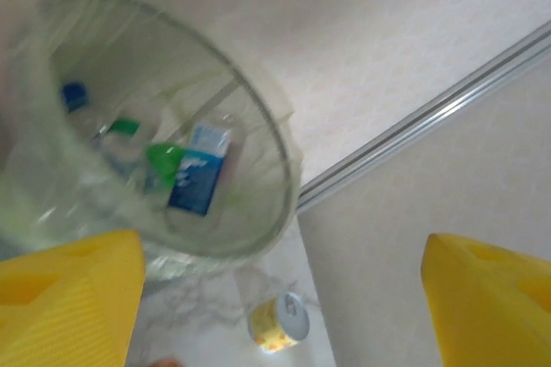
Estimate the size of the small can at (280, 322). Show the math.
Actual size ~ 9.4 cm
Edge pixels: (252, 336), (306, 310)
Size in the image = sqrt((306 - 252)**2 + (336 - 310)**2) = 60 px
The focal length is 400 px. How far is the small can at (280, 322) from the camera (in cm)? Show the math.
Distance from the camera = focal length * actual size / size in the image = 400 * 9.4 / 60 = 62.7 cm
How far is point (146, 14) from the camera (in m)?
0.396
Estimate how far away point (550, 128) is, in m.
0.657
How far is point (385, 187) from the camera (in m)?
0.837
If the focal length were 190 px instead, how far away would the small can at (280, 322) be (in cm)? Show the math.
Distance from the camera = focal length * actual size / size in the image = 190 * 9.4 / 60 = 29.8 cm
